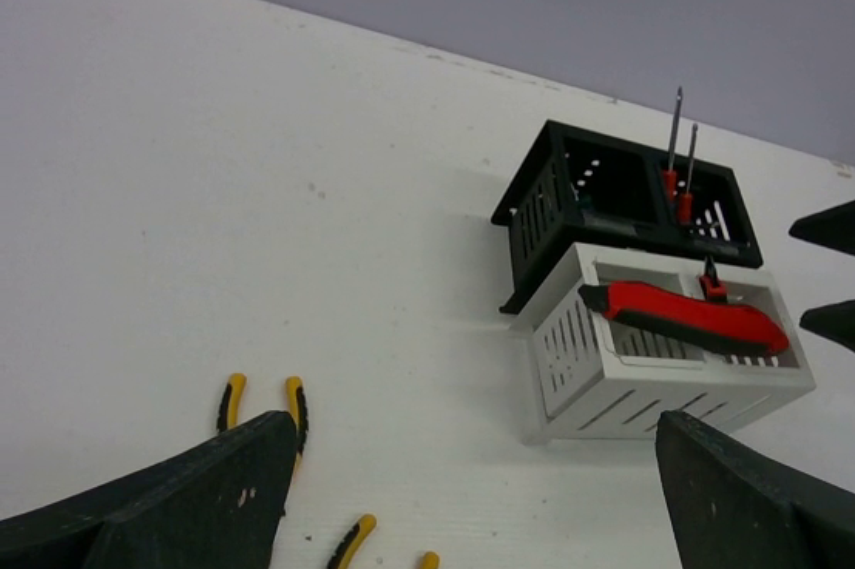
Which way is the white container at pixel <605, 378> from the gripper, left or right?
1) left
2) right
2)

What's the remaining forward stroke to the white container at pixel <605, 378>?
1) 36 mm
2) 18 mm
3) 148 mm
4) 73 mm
3)

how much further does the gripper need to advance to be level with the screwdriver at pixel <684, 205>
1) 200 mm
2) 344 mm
2)

